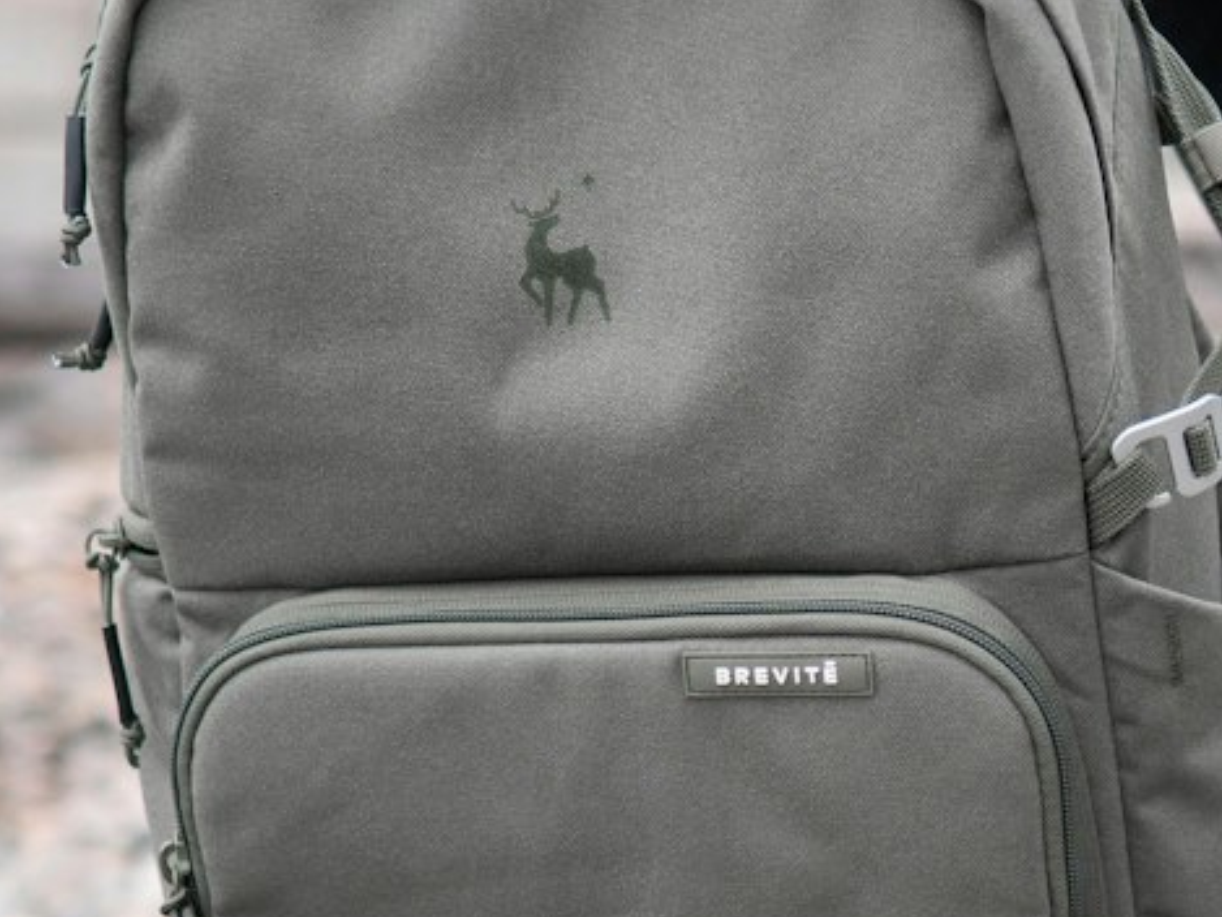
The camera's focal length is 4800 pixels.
Question: Estimate the distance that separates the gray backpack at pixel (733, 514) and the backpack zipper at pixel (676, 610).
Answer: 0.03 metres.

